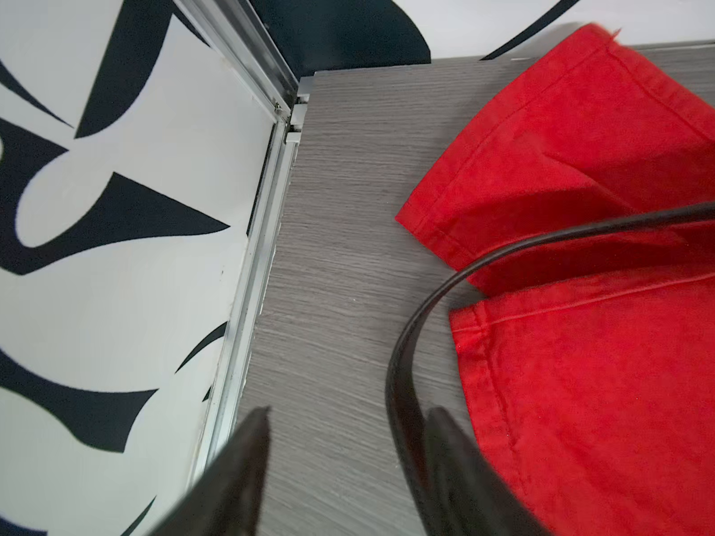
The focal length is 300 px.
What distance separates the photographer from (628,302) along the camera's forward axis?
0.16 metres

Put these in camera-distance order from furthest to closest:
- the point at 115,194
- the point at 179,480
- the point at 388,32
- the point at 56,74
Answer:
the point at 179,480 → the point at 388,32 → the point at 115,194 → the point at 56,74

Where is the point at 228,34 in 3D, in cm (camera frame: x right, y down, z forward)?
(-11.0, -18.6, 24.3)

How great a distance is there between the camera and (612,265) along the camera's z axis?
0.580ft

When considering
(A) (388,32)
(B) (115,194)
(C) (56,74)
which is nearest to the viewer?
(C) (56,74)

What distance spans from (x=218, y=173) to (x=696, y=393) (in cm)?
34.2

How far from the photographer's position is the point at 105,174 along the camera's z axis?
18.7 centimetres

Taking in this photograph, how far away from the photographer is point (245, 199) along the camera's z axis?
1.039ft

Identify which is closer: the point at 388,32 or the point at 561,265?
the point at 561,265

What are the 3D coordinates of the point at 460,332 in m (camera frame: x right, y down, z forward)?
(0.062, 0.036, 0.187)

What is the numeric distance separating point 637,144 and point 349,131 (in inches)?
7.60

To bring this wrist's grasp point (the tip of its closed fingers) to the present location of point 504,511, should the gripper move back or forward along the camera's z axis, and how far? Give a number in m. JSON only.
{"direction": "back", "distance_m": 0.039}

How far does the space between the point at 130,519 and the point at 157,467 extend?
0.112 feet

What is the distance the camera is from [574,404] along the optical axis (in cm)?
15.9

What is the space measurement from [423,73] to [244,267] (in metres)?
0.24

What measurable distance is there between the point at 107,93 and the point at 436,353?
265 mm

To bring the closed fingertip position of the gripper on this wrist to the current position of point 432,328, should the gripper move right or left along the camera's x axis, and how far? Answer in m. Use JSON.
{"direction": "right", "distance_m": 0.055}

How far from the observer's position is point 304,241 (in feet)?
0.81

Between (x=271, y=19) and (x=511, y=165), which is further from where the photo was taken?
(x=271, y=19)

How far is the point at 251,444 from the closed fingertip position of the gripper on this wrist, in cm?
2.9

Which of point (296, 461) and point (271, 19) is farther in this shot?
point (271, 19)

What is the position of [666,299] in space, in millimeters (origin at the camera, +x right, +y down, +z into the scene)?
(148, 14, 153)

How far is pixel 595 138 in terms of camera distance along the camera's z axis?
19.3cm

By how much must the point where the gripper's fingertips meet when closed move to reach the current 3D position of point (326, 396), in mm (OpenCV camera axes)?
(-17, 39, 120)

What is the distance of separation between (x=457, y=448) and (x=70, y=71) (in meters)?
0.26

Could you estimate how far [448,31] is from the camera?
231 millimetres

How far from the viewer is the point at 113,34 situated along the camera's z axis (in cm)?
17.9
